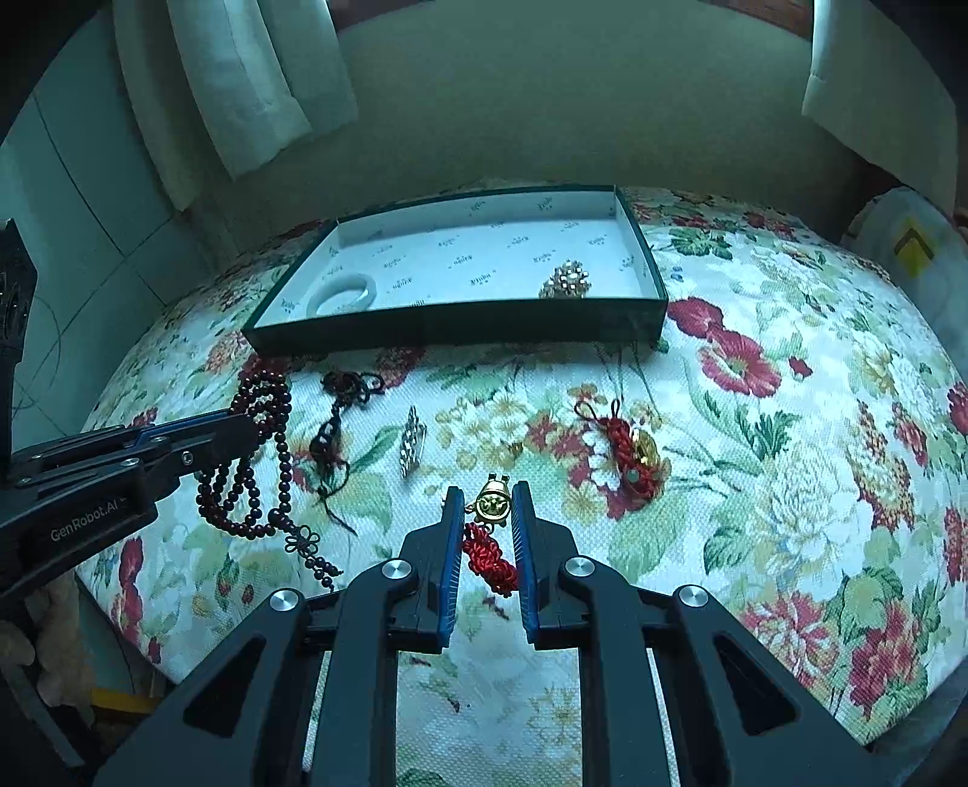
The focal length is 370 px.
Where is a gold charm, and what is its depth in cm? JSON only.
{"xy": [492, 503], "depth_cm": 12.2}
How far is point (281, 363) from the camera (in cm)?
28.0
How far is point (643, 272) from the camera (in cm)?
25.0
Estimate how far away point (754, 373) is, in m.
0.196
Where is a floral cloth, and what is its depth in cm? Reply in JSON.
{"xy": [801, 402], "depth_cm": 17.5}
